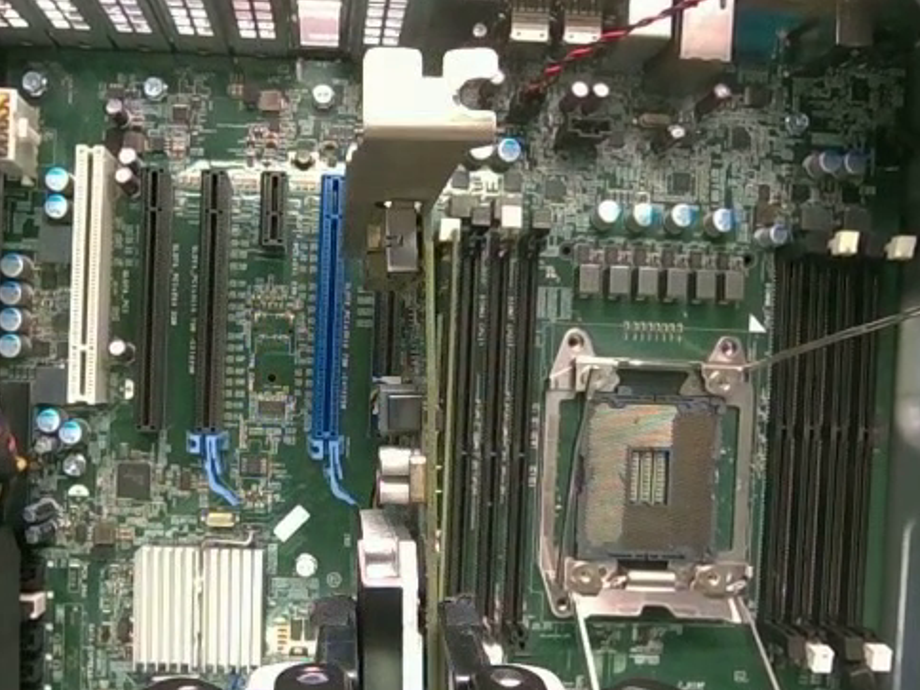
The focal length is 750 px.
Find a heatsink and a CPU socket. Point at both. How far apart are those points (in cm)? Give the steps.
Heatsink: at (198, 601), depth ≈ 26.1 cm
CPU socket: at (654, 470), depth ≈ 26.8 cm
Offset in the image plane ≈ 16.8 cm
Depth offset = 26.8 - 26.1 = 0.7 cm
Distance = sqrt(offset in the image plane^2 + depth offset^2) = sqrt(16.8^2 + 0.7^2) = 16.8 cm
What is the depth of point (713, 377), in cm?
26.4
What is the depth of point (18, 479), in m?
0.234
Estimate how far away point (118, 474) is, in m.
0.262
